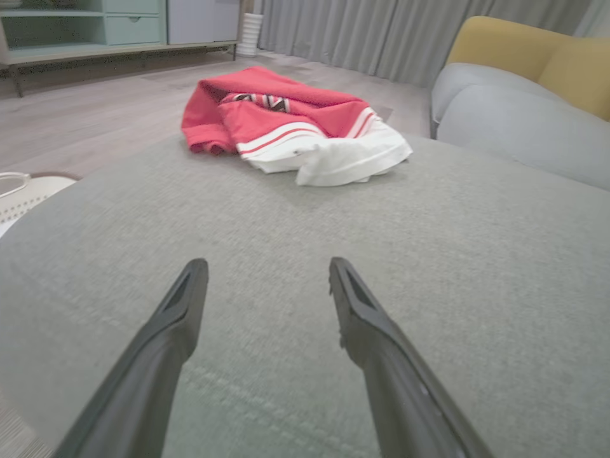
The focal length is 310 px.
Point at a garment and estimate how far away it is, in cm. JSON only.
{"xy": [292, 127], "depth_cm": 28.8}
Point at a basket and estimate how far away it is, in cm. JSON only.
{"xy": [3, 203], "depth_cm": 59.5}
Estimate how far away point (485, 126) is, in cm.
80.4
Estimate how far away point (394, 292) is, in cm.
19.1
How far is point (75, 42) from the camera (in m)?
1.60
